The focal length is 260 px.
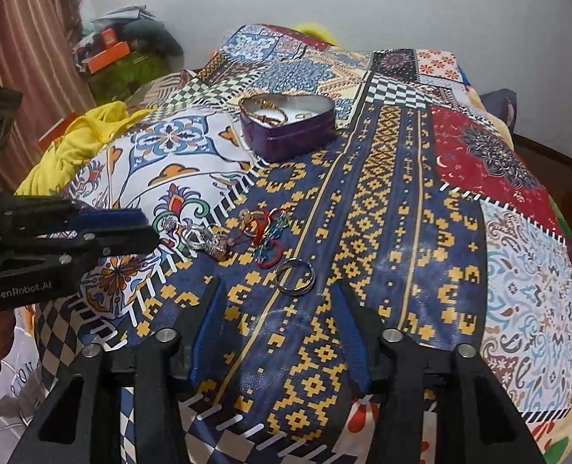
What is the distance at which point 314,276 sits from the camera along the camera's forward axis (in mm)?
144

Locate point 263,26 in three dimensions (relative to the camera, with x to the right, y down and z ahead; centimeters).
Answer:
(-6.1, -60.6, 59.1)

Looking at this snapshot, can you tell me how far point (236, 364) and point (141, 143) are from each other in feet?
0.724

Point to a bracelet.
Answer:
(269, 109)

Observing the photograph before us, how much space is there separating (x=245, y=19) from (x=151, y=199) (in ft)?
5.057

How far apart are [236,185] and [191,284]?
3.66 inches

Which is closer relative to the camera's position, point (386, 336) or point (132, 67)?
point (386, 336)

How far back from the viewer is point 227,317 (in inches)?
5.13

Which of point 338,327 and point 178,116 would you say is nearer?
point 338,327

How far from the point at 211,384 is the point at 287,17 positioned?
1.588 meters

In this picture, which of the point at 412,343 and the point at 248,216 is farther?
the point at 248,216

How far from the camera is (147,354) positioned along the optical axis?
0.212 feet

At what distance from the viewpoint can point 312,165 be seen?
0.694ft

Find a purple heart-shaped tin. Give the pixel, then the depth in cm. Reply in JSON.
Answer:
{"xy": [288, 128], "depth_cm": 21.0}

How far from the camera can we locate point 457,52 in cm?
92.1

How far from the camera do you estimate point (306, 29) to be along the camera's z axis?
1.114 metres

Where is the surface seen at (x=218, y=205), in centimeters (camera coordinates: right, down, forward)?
(-4.9, -1.9, 18.5)

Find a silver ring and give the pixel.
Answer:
[295, 277]

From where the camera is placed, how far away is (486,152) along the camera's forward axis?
8.17 inches

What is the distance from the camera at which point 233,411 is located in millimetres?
94

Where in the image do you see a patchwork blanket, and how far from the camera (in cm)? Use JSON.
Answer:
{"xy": [411, 204], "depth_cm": 16.5}
